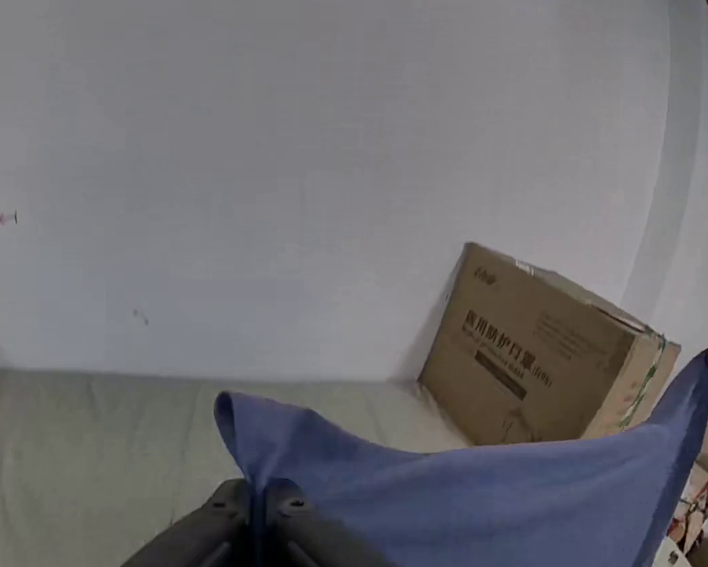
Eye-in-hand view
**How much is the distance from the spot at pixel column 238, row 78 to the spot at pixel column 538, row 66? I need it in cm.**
96.7 cm

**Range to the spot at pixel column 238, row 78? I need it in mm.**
743 mm

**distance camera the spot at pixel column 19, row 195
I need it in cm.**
59.8 cm

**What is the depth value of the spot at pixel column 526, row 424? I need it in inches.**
36.6 in

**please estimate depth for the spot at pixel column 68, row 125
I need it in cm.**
60.7 cm

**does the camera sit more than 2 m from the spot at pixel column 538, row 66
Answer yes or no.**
no

